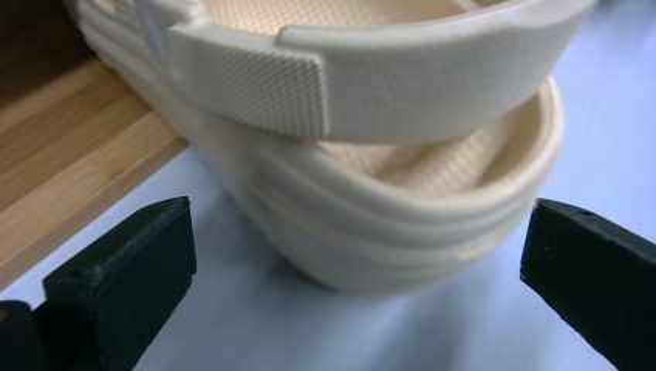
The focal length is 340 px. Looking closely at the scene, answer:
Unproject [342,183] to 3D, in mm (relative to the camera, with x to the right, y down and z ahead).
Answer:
(3, -1, 81)

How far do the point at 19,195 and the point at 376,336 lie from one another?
0.474 ft

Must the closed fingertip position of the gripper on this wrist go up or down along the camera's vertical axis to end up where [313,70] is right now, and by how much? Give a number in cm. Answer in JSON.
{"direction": "up", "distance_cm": 3.0}

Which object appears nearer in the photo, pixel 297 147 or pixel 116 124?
pixel 297 147

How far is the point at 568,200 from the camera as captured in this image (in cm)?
14.0

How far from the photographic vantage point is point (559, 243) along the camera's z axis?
76mm

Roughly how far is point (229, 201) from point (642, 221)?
16.8 cm

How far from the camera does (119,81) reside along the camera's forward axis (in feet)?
0.530

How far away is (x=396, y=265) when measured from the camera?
0.091 meters

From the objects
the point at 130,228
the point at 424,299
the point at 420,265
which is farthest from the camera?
the point at 424,299

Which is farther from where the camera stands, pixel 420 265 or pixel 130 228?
pixel 420 265

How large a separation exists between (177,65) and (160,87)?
0.056 metres

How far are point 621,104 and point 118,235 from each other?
0.721ft

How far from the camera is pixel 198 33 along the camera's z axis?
7.2 cm

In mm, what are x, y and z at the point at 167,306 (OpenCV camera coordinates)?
(-35, 27, 74)

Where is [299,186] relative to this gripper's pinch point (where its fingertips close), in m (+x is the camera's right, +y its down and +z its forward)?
(-0.017, -0.007, -0.028)

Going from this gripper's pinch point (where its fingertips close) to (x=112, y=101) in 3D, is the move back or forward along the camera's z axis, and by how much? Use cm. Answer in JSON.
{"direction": "forward", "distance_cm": 4.2}

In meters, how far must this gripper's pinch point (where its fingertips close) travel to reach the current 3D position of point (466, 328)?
0.056

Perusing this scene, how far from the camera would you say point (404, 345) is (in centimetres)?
11.1

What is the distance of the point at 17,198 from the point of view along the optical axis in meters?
0.128

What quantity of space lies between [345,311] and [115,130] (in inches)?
4.90

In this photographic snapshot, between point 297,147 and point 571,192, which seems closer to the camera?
point 297,147

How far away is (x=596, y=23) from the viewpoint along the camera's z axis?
0.199 metres

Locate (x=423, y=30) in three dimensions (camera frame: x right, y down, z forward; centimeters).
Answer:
(1.8, -3.0, 6.4)

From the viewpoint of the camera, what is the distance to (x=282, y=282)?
0.121 meters

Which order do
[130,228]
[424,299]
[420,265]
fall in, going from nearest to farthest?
[130,228]
[420,265]
[424,299]
